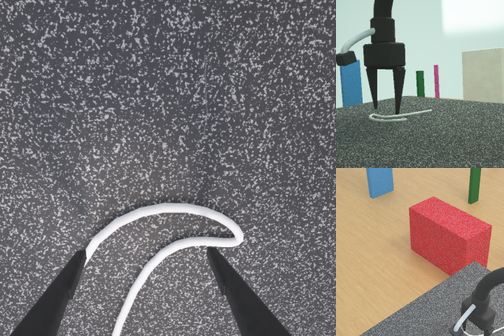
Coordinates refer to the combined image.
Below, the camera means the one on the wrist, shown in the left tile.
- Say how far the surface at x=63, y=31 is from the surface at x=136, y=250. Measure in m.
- 0.152 m
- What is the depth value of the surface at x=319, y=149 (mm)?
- Roughly 167 mm from the viewpoint.
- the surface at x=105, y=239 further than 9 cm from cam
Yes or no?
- yes
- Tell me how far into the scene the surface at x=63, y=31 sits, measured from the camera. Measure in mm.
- Looks like 117 mm.
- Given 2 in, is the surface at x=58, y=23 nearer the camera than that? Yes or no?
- no
